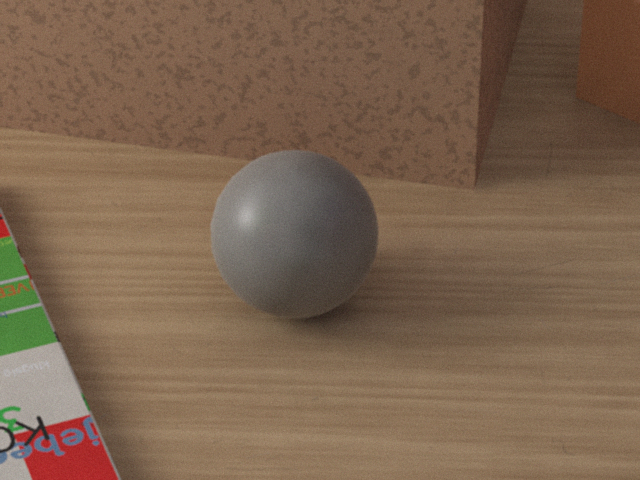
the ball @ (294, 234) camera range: 73.9 cm.
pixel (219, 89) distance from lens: 82.9 cm.
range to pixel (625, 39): 84.5 cm.
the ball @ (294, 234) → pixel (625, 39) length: 17.7 cm.
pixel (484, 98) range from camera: 82.3 cm.
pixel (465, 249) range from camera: 80.5 cm.
